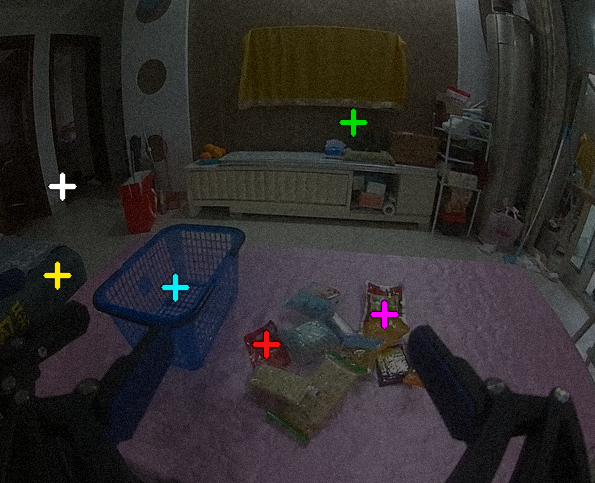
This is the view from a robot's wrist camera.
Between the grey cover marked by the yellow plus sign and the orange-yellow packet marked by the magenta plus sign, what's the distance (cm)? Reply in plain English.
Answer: The segment joining the grey cover marked by the yellow plus sign and the orange-yellow packet marked by the magenta plus sign has a length of 94 centimetres.
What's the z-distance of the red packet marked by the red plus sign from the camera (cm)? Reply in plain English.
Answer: Relative to the camera, the red packet marked by the red plus sign sits at a depth of 42 centimetres.
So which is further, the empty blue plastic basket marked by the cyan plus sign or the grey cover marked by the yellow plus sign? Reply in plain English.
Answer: Out of the empty blue plastic basket marked by the cyan plus sign and the grey cover marked by the yellow plus sign, the one further from the camera is the grey cover.
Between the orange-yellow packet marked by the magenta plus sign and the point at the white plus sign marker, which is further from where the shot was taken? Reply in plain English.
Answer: For the point at the white plus sign marker versus the orange-yellow packet marked by the magenta plus sign, the deeper object is the point at the white plus sign marker.
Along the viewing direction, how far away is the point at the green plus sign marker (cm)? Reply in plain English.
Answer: The depth at the point at the green plus sign marker is 189 centimetres.
